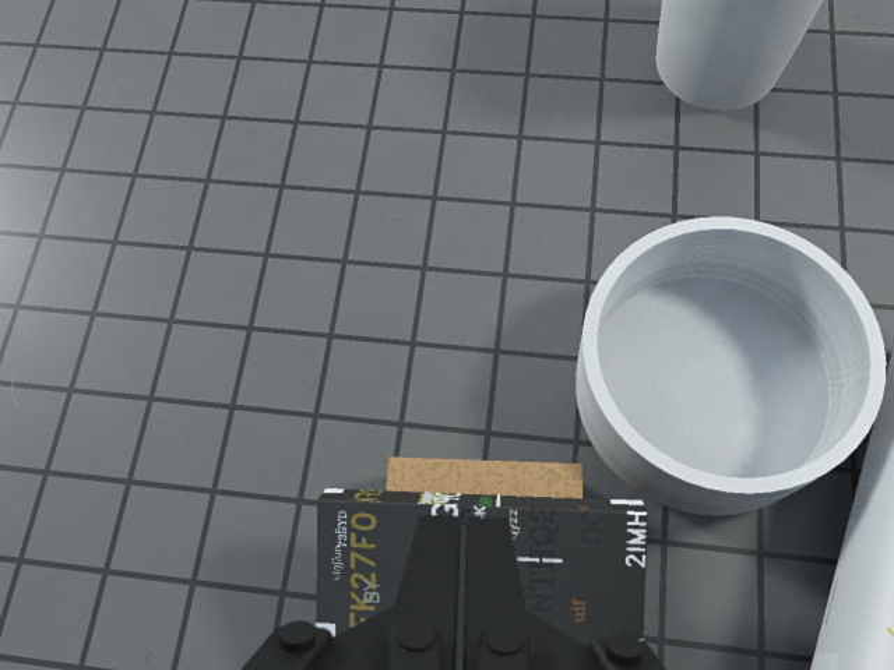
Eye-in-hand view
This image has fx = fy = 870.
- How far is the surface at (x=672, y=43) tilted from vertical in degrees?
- ~4°
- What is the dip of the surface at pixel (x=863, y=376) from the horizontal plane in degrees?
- ~88°
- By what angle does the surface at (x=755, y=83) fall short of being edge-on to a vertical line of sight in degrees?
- ~5°
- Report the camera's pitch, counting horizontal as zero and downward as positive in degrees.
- ~68°
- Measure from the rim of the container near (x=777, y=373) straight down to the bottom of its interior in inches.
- ~1.4in
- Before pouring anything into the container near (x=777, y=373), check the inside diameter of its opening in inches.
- ~3.4in
